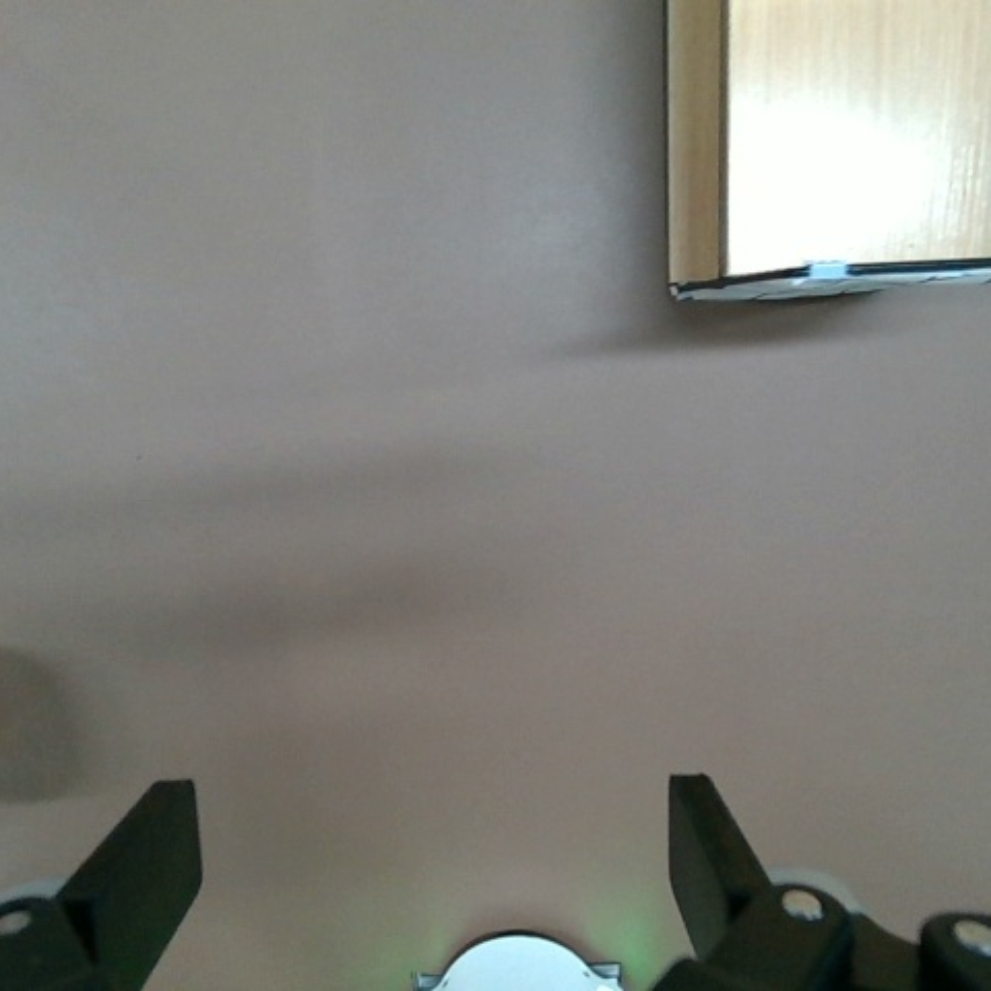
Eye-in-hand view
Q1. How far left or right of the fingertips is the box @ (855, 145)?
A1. Right 7.9 in.

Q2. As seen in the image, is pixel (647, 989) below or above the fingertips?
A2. Below.

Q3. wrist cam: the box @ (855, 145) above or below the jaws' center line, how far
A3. Up 8.0 in.

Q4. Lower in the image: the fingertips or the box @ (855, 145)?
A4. The fingertips.

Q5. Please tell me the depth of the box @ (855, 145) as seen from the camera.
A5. 16.4 in.

